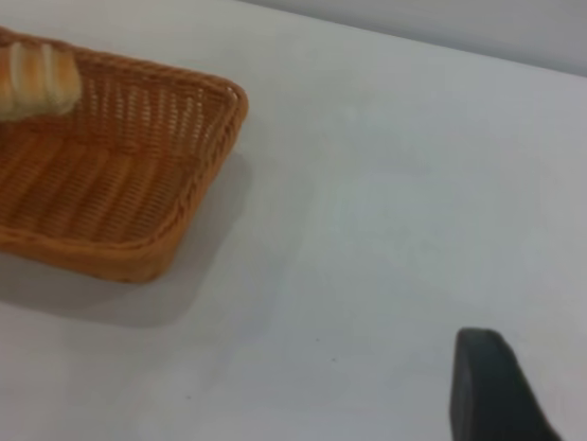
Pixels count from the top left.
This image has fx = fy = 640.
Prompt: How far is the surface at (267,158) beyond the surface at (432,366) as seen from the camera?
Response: 12.9 centimetres

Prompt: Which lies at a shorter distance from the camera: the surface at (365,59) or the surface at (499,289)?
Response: the surface at (499,289)

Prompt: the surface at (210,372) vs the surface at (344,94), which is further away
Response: the surface at (344,94)

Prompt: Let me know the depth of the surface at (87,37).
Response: 72.0 centimetres

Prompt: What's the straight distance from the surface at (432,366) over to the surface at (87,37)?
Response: 51.1 centimetres

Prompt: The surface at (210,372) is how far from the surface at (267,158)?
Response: 22.6 centimetres

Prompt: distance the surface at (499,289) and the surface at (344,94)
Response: 26.9 centimetres

